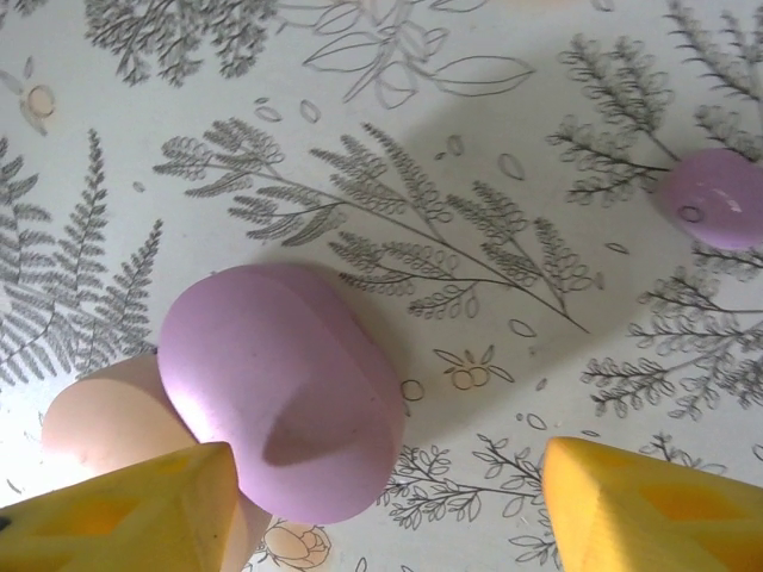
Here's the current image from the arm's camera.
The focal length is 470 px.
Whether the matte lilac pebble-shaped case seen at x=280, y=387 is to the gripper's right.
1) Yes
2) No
2) No
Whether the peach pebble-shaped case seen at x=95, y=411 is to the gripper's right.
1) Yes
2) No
2) No
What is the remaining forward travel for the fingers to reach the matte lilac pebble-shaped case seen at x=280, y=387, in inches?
0.4 inches.
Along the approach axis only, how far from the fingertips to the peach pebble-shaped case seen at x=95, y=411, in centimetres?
1.4 centimetres.
